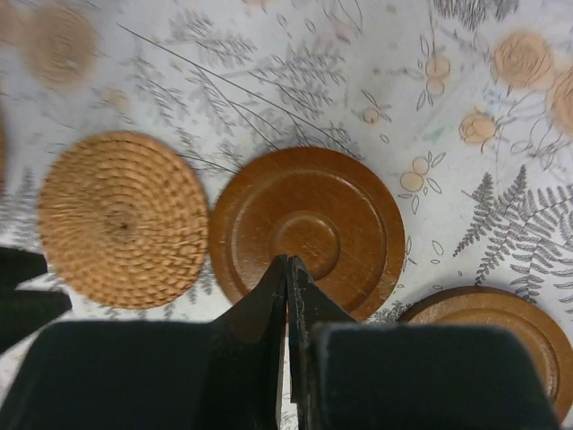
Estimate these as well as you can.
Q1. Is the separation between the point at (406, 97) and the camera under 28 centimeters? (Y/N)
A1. Y.

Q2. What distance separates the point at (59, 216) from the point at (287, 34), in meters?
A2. 0.168

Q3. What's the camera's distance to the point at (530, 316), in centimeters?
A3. 19.2

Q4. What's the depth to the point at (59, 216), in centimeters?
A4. 20.7

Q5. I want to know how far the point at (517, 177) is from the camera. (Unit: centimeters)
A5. 19.0

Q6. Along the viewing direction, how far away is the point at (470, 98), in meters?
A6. 0.185

